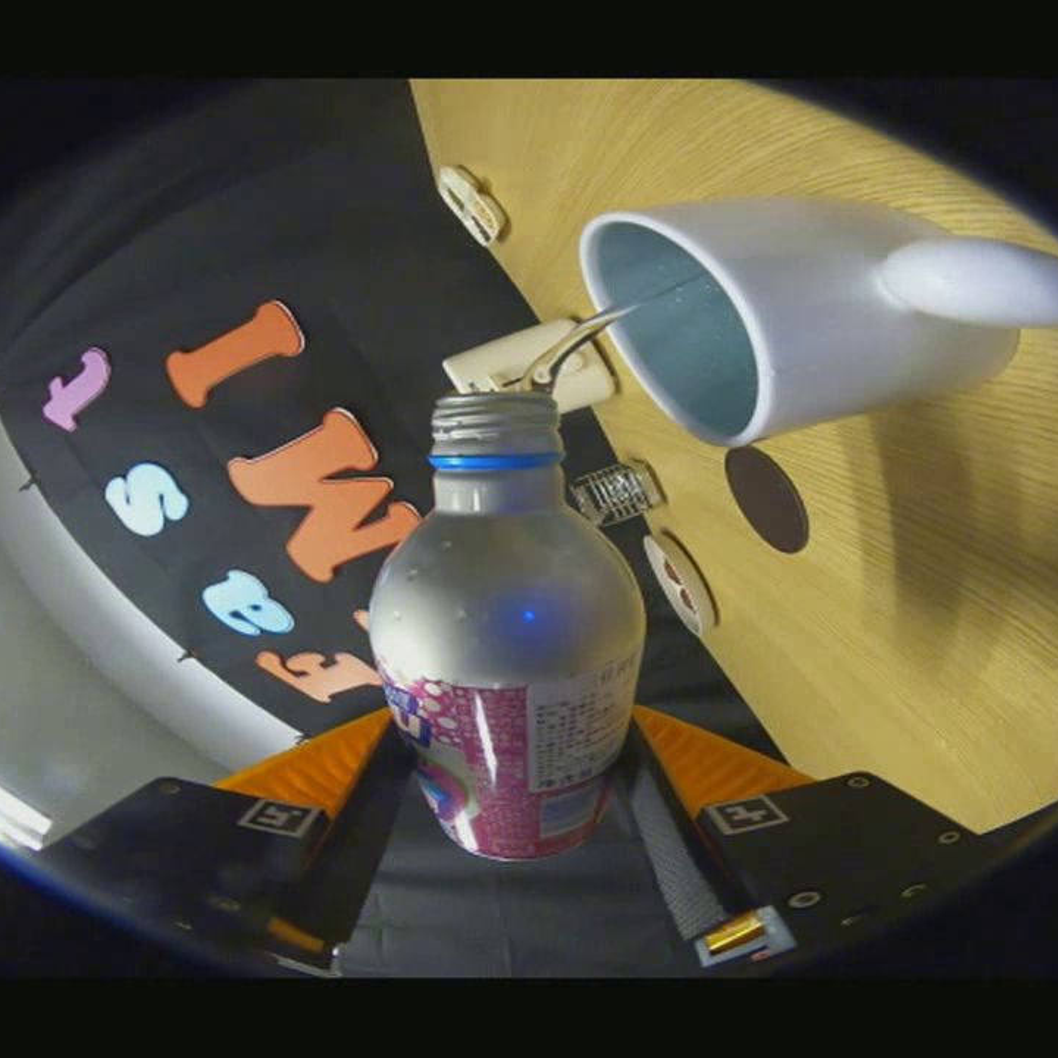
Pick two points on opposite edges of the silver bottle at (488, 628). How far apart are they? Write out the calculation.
Physical size ~ 6.3 cm
Endpoints: (378, 666), (634, 580)
Size in the image = sqrt((634 - 378)**2 + (666 - 580)**2) = 270 px
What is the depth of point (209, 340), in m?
0.687
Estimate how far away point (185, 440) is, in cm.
80.2
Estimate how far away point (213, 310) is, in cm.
65.3
